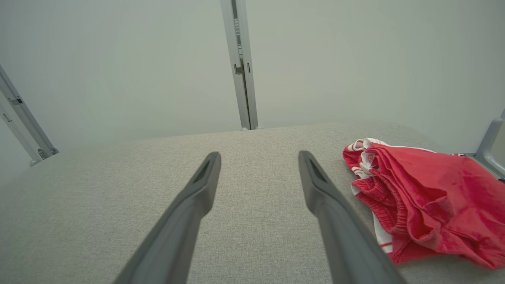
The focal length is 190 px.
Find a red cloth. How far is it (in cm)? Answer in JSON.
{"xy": [434, 196], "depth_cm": 17.9}
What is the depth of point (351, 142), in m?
0.41
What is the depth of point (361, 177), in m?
0.29
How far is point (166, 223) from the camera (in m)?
0.07
